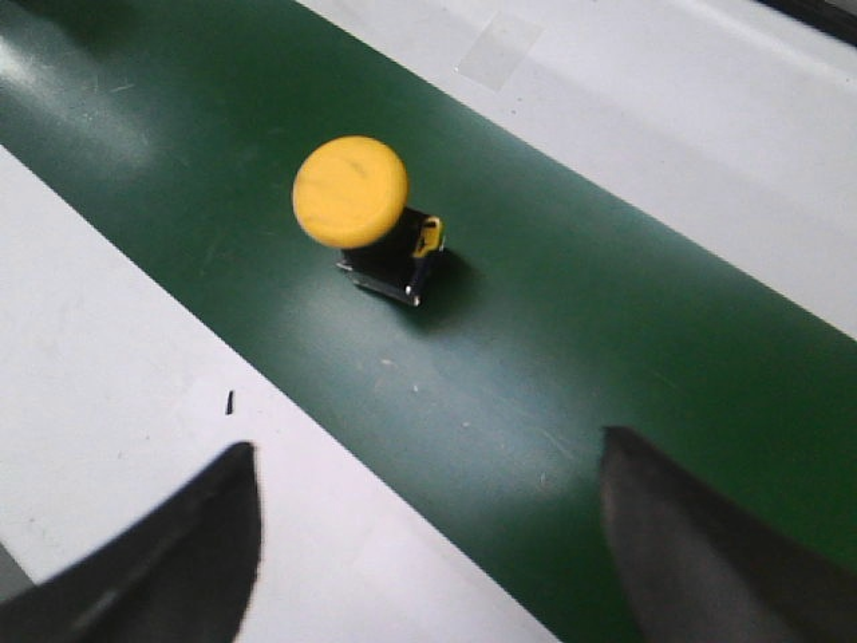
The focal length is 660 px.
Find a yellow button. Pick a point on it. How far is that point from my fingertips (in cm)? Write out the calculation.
Where the fingertips would meet: pixel (441, 487), depth ≈ 11.7 cm
Yellow button: pixel (350, 193), depth ≈ 19.5 cm
Forward = object depth - fingertip depth = 19.5 - 11.7 = 7.8 cm
Right of the fingertips ≈ -2.5 cm
Down from the fingertips ≈ -6.5 cm
Total distance = √(forward² + right² + down²) = √(7.8² + (-2.5)² + (-6.5)²) = 10.5 cm
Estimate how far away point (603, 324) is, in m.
0.256
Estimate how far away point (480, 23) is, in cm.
38.9
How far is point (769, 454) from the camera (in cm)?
23.4
